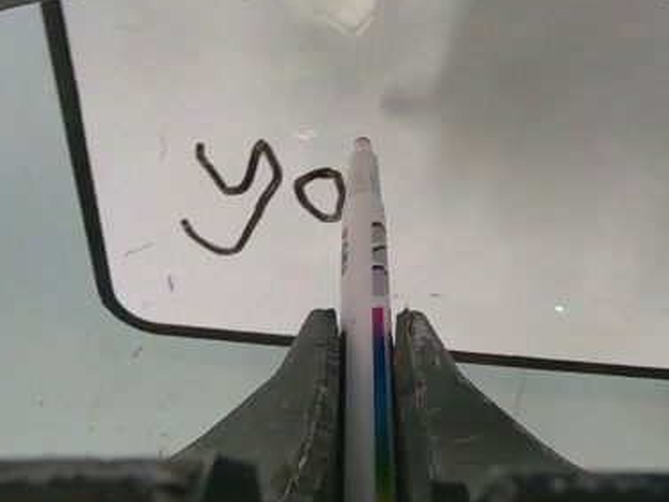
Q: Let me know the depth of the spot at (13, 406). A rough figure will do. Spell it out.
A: Thirty centimetres.
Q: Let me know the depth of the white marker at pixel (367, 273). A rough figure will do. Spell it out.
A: Fifteen centimetres.
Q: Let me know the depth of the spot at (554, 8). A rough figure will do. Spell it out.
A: Twenty centimetres.
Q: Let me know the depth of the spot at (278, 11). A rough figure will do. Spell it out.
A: Twenty centimetres.
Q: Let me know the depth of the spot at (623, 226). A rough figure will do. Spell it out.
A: Twenty-four centimetres.
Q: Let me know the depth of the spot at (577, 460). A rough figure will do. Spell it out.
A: Thirty centimetres.
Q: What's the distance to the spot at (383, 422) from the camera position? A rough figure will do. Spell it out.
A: Eleven centimetres.
